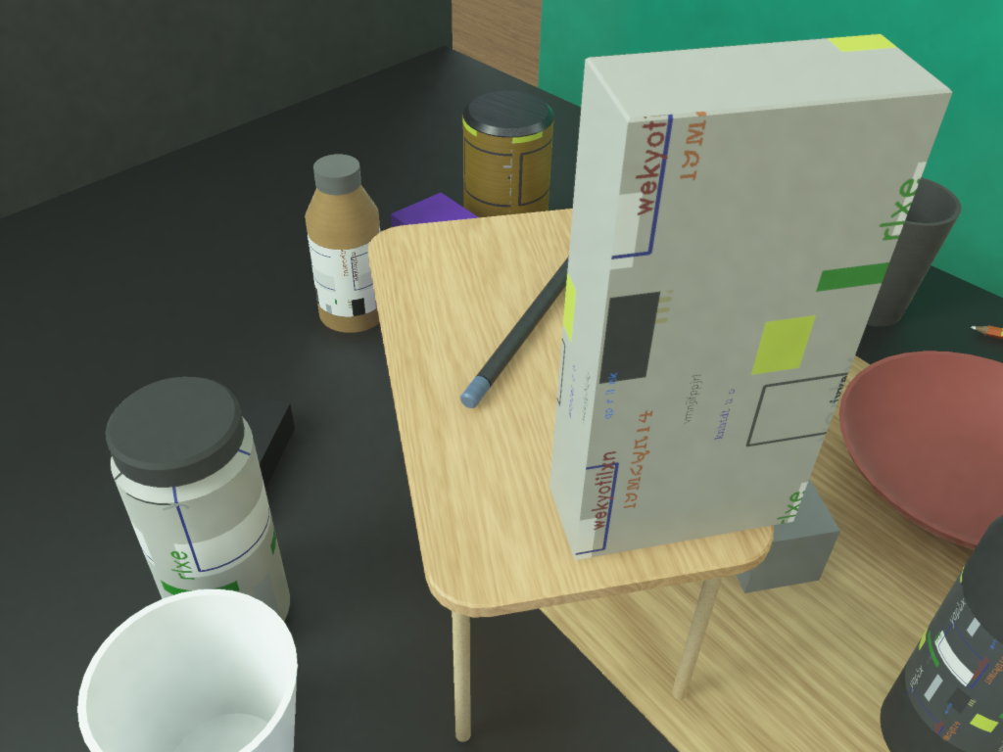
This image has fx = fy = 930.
Judging from the image, how far is the surface at [806, 542] from the pen at [514, 339]?

198 millimeters.

Judging from the image, how far is the surface at [262, 218] from the jar at [196, 491]?

432 millimeters.

Say whether the surface at [442, 224] is located less than 1000 millimeters from the camera that shot this. (yes/no)

Yes.

depth from camera for the surface at [525, 547]

357 millimeters.

